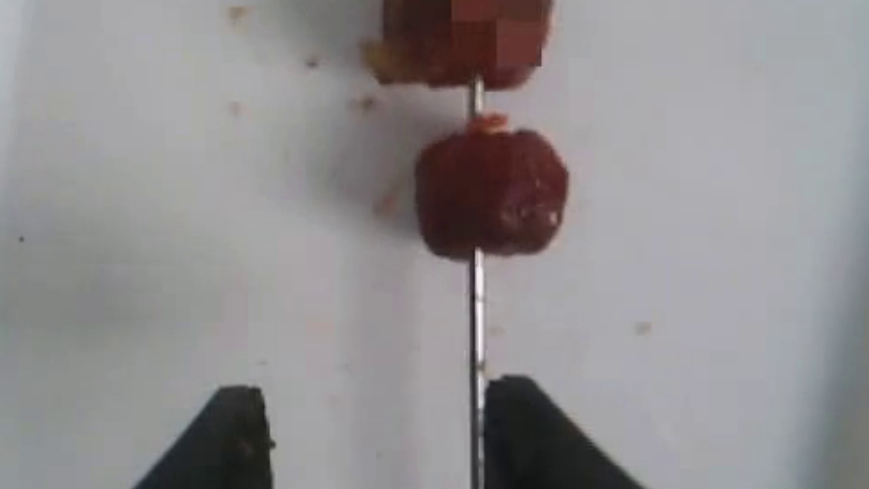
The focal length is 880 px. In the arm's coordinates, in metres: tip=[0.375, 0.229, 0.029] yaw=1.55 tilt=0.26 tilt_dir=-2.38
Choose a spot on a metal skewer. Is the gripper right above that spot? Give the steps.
Metal skewer: pixel (477, 281)
Going straight down, the gripper lands at: (409, 343)
Gap right in the image ≈ 0.013 m
Gap up in the image ≈ 0.014 m
Image right, in the arm's axes = (cos(yaw), sin(yaw)) = (cos(1.55), sin(1.55)) = (0.021, 1.000)
Image up, in the arm's axes = (-sin(yaw), cos(yaw)) = (-1.000, 0.021)
Move = gap right × image right + gap up × image up = 0.013 × (0.021, 1.000) + 0.014 × (-1.000, 0.021) = (-0.014, 0.013) m
Goal = tip + move = (0.375, 0.229) + (-0.014, 0.013) = (0.361, 0.242) m
Length of the move = √((-0.014)² + 0.013²) = 0.019 m
Lined up (within 0.02 m)? 0.019 < 0.02, so yes
